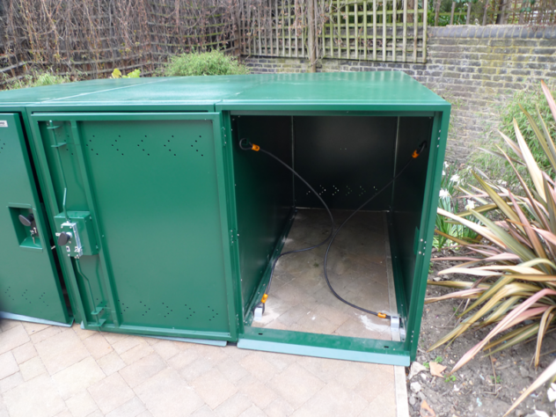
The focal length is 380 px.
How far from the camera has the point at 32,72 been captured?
6.14 m

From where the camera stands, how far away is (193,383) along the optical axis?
2.16m

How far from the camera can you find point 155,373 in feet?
7.31

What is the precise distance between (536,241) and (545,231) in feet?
0.75

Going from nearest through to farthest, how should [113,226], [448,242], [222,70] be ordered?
[113,226]
[448,242]
[222,70]

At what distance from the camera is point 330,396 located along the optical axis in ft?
6.72

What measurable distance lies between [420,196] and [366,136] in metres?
1.81

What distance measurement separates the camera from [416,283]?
209 cm

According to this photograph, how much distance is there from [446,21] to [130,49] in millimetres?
6841

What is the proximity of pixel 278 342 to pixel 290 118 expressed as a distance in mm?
2400

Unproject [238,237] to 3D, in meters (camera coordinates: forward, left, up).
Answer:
(2.35, 0.24, -0.18)

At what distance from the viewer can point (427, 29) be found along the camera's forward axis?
256 inches

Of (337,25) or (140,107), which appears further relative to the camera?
(337,25)

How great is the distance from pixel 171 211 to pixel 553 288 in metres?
2.17

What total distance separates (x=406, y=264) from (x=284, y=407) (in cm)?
132

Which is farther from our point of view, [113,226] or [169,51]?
[169,51]

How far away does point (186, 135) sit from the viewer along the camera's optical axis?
2.00 m

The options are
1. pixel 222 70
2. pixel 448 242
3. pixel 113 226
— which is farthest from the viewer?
pixel 222 70

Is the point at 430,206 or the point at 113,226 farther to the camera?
the point at 113,226

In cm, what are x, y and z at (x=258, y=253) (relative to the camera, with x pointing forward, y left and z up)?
(293, 15, -35)

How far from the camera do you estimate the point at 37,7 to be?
5.98 metres

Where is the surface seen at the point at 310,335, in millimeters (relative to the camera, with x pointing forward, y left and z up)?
(2447, -213, -821)

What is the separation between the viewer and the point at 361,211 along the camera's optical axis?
14.4 ft
